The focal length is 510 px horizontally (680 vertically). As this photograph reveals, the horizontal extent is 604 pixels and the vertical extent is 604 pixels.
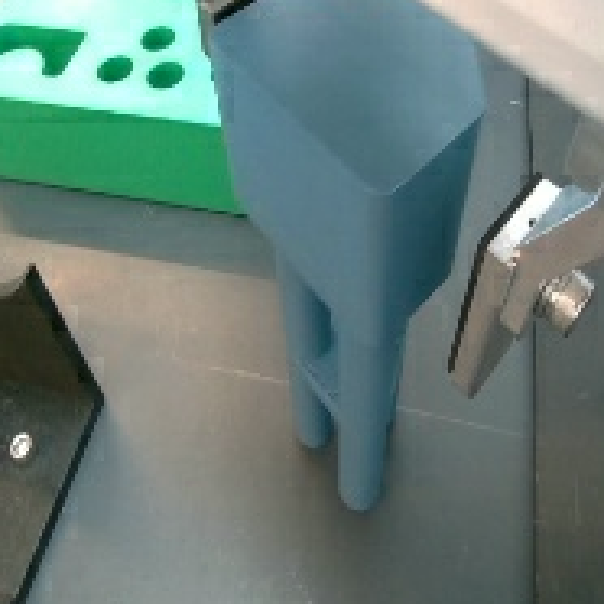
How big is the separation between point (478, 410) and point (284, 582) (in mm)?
110

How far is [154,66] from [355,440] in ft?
0.707

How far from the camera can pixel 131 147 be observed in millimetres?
300

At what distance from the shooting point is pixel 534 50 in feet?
0.219

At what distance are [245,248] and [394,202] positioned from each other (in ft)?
0.672

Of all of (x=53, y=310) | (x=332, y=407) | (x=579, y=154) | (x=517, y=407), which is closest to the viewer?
(x=579, y=154)

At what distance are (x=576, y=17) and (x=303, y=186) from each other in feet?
0.227

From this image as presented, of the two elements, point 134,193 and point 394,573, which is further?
point 134,193

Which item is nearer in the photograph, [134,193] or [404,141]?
[404,141]

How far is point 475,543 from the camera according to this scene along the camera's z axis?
0.210m

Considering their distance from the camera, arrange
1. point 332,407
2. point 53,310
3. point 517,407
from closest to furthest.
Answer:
point 332,407
point 53,310
point 517,407

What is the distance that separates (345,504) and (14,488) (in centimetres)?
14.9

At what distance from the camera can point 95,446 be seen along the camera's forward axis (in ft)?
0.802

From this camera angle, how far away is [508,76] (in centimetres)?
36.8

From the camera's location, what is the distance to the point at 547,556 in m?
0.194

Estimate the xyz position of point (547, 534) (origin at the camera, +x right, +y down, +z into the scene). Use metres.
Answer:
(0.100, 0.071, 0.198)

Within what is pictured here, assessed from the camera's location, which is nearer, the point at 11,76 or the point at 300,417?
the point at 300,417

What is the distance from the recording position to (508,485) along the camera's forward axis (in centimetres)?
22.2

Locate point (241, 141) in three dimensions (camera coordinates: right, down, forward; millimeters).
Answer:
(-16, -32, 137)

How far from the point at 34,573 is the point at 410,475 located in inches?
6.54

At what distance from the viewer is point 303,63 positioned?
0.126 metres

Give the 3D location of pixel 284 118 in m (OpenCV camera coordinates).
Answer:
(-0.004, -0.031, 0.116)

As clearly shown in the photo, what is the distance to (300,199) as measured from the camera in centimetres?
12.5
